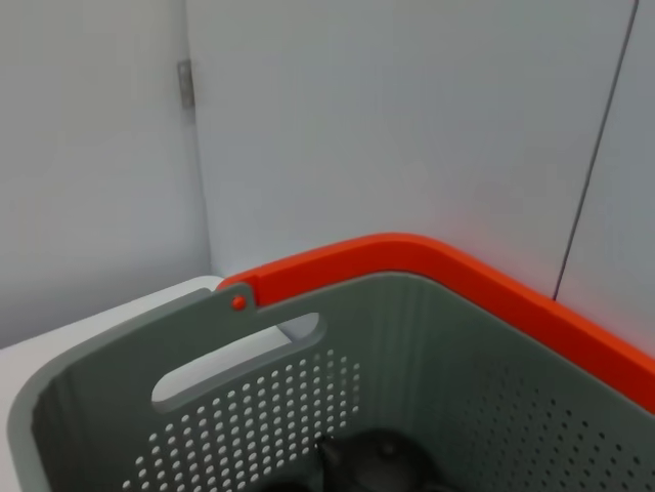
Input: Please report the distance between the lens and the surface at [576, 253]. Answer in cm. No need to be exact.
Output: Depth: 33 centimetres.
Input: Which is the more distant of the surface at [286, 159] and the surface at [523, 344]?
Output: Farther: the surface at [286, 159]
Input: At what distance from the camera does the surface at [302, 268] appear, in cm? No need to be exact.
Output: Close to 37 centimetres.
Input: Which has the larger distance to the camera, the surface at [293, 65] or the surface at [167, 214]?
Output: I think the surface at [167, 214].
Input: Estimate the distance from the camera to the surface at [41, 295]. Answer in cm. No need to be exact.
Output: 66 centimetres.
Input: How far from the surface at [41, 295] is the surface at [293, 65], in cm? No need to be exact.
Output: Somewhere around 38 centimetres.
